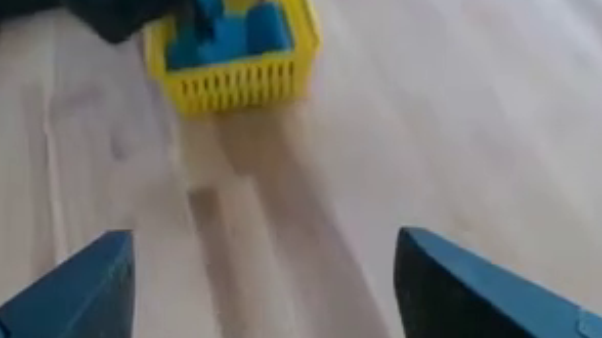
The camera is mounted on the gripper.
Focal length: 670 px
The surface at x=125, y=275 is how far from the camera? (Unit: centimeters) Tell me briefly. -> Looks like 9.3 centimetres.
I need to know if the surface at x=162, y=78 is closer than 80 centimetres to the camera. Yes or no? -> Yes
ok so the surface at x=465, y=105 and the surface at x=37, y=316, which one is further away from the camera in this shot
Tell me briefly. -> The surface at x=465, y=105.
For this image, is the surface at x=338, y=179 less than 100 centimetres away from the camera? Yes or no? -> Yes
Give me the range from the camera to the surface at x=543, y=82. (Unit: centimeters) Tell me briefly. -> That's 48.0 centimetres.
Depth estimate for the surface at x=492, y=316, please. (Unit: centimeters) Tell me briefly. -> 7.9 centimetres, roughly.
